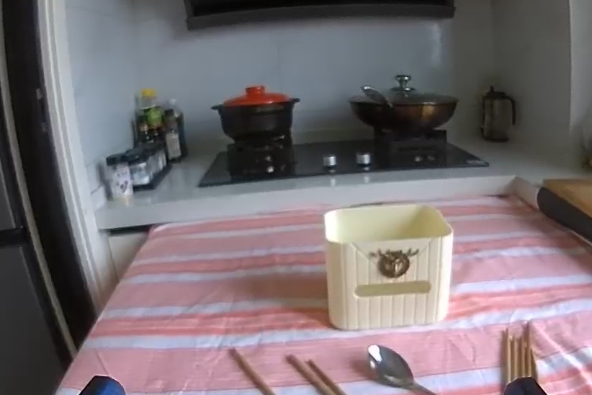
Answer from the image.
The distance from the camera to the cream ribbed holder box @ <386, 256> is 52.8 cm.
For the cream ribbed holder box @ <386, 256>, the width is 15.5 cm.
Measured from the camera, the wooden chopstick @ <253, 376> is 49.5 cm away.
